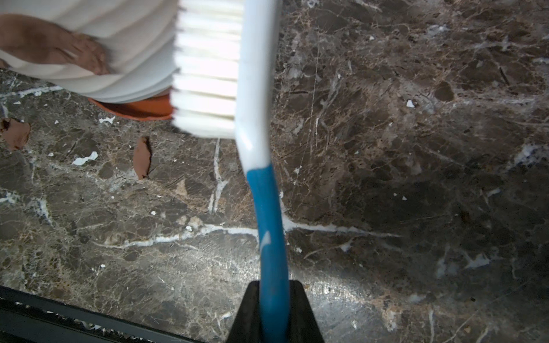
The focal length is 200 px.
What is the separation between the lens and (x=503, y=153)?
6.55 inches

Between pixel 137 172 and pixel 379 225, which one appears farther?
pixel 137 172

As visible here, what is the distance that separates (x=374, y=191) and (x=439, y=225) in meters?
0.058

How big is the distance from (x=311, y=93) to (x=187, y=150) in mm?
130

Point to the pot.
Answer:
[131,72]

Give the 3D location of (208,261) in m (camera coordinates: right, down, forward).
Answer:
(-0.061, 0.078, 0.180)

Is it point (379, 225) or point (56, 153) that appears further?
point (56, 153)

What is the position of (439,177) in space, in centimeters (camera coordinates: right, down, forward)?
(14.1, 0.5, 16.9)

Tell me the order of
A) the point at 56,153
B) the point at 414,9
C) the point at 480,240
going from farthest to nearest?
1. the point at 56,153
2. the point at 414,9
3. the point at 480,240

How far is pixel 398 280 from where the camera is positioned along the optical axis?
16.4cm

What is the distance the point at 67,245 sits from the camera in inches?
7.66

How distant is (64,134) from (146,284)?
0.172 meters

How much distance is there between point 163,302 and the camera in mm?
180

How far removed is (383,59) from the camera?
0.183 m

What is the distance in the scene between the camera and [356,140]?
0.178 metres

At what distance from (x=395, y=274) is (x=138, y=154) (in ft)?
0.845

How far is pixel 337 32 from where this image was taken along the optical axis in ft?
0.623

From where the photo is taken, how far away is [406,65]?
181 mm
